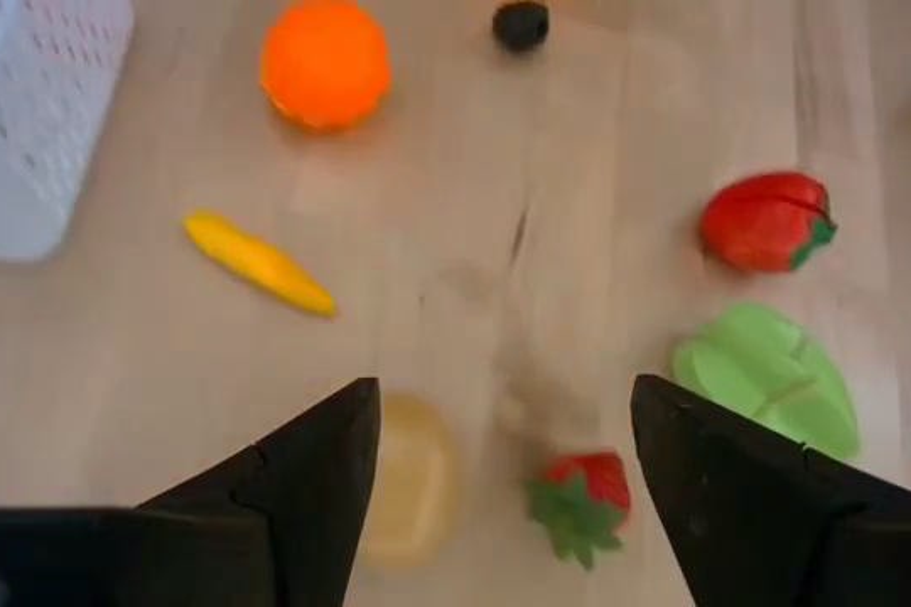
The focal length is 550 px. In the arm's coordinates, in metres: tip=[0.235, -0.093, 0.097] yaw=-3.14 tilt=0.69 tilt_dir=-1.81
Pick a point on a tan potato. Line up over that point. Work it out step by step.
Tan potato: at (417, 474)
Going straight down, the gripper lands at: (433, 436)
Error right in the picture: about -0.005 m
Error up in the picture: about -0.012 m
Picture right, in the arm's axes = (cos(yaw), sin(yaw)) = (cos(-3.14), sin(-3.14)) = (-1.000, -0.002)
Picture up, in the arm's axes = (-sin(yaw), cos(yaw)) = (0.002, -1.000)
Move = error right * picture right + error up * picture up = -0.005 * (-1.000, -0.002) + (-0.012) * (0.002, -1.000) = (0.005, 0.012) m
New position = tip + move = (0.235, -0.093) + (0.005, 0.012) = (0.240, -0.081) m
Length of the move = sqrt(0.005^2 + 0.012^2) = 0.013 m
Already lined up (within 0.02 m)? 0.013 < 0.02, so yes
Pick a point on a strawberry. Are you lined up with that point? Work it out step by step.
Strawberry: at (579, 494)
Going straight down, the gripper lands at: (433, 436)
Error right in the picture: about 0.052 m
Error up in the picture: about -0.018 m
Picture right, in the arm's axes = (cos(yaw), sin(yaw)) = (cos(-3.14), sin(-3.14)) = (-1.000, -0.002)
Picture up, in the arm's axes = (-sin(yaw), cos(yaw)) = (0.002, -1.000)
Move = error right * picture right + error up * picture up = 0.052 * (-1.000, -0.002) + (-0.018) * (0.002, -1.000) = (-0.052, 0.018) m
New position = tip + move = (0.235, -0.093) + (-0.052, 0.018) = (0.183, -0.075) m
Length of the move = sqrt((-0.052)^2 + 0.018^2) = 0.055 m
Lined up (within 0.02 m)? 0.055 >= 0.02, so no
